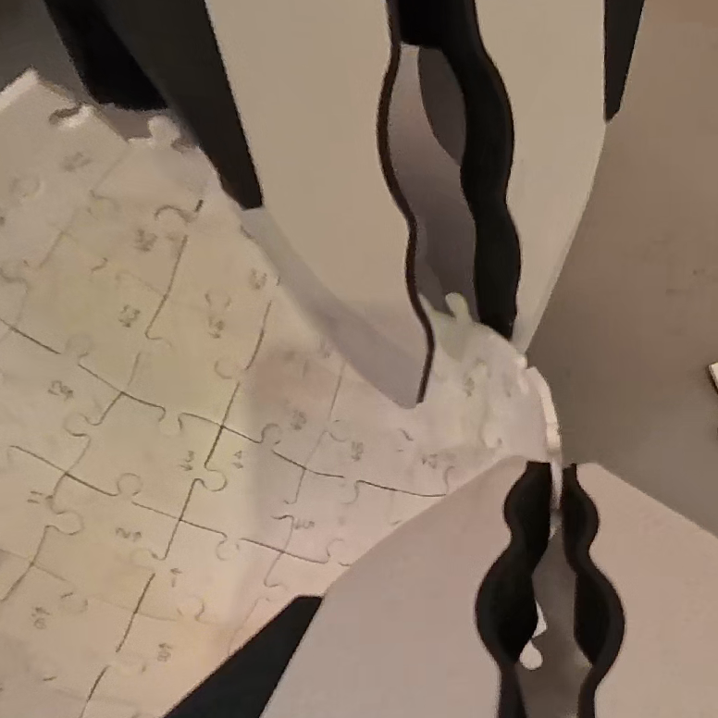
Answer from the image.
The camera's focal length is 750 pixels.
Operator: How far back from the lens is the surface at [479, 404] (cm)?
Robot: ~16.9 centimetres
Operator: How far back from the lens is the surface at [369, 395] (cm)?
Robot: ~19.8 centimetres
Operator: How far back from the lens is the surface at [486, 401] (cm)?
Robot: ~16.7 centimetres
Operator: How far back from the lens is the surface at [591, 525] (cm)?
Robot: ~10.3 centimetres
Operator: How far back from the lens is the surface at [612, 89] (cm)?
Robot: ~14.9 centimetres
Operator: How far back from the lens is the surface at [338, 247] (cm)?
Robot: ~14.2 centimetres
